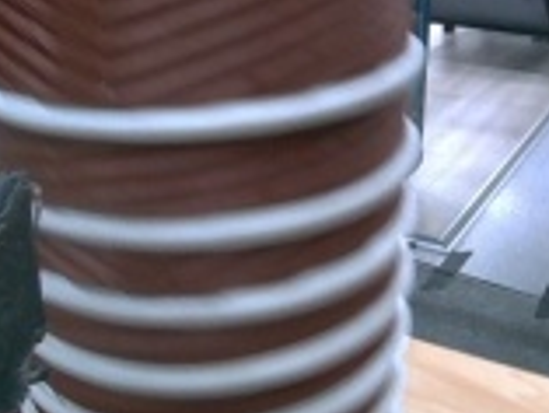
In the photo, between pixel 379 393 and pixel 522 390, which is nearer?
pixel 379 393

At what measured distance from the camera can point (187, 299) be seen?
0.420ft

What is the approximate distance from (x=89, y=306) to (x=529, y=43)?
402.2cm

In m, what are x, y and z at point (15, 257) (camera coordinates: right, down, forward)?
(-0.029, 0.006, 0.088)

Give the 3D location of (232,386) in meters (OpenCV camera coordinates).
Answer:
(-0.007, 0.031, 0.134)

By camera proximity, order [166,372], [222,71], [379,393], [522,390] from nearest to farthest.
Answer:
[222,71] < [166,372] < [379,393] < [522,390]

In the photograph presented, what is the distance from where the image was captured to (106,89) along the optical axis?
0.378ft

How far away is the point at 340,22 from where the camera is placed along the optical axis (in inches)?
4.68

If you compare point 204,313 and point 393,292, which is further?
point 393,292

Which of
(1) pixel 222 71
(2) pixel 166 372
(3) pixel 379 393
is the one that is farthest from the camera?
(3) pixel 379 393

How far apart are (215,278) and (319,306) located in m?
0.020

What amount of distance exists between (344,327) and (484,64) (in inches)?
140.08

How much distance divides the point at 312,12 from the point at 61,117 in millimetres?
42

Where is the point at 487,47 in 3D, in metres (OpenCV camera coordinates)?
(1.077, -0.803, 3.748)

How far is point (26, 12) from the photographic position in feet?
0.382

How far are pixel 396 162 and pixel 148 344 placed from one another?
0.054 metres

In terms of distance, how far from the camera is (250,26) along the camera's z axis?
113 millimetres

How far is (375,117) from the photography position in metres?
0.129

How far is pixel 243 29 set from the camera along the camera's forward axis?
0.113 metres

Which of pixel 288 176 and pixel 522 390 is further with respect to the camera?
pixel 522 390

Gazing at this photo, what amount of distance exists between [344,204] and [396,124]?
2.0cm

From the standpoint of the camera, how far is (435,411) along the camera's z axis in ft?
1.565

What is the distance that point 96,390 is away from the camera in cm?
14.1
